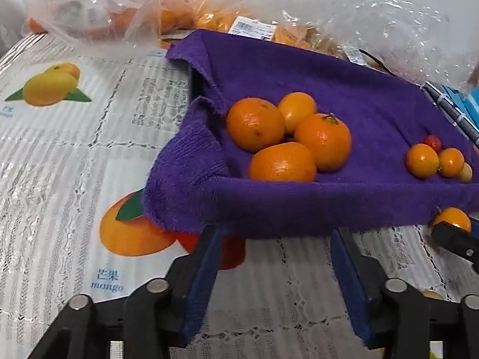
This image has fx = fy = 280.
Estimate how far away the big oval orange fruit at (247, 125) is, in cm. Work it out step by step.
Real size ≈ 3.9 cm
Edges: (228, 133), (280, 113)
Apparent size = √((280 − 228)² + (133 − 113)²) = 56 px
Distance = focal length × real size ÷ apparent size = 280 × 3.9 ÷ 56 = 19.5 cm
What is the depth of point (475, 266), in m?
0.139
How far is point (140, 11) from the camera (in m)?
0.189
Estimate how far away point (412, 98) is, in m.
0.354
